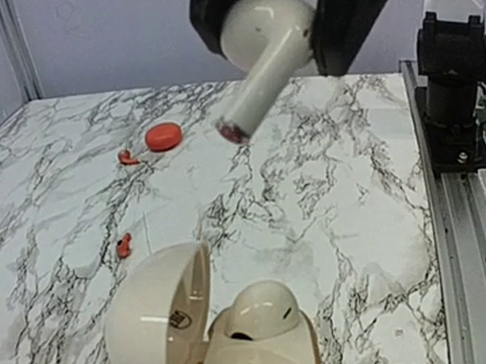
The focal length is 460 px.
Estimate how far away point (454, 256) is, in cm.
36.3
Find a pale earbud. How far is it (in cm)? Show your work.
Location: (266, 311)
Endpoints: (226, 322), (295, 299)
Apparent size = sqrt((295 - 226)^2 + (322 - 299)^2) = 73 px
Physical size ≈ 1.6 cm
Distance = focal length * physical size / apparent size = 460 * 1.6 / 73 = 10.1 cm
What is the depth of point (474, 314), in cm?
31.1
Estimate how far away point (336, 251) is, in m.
0.390
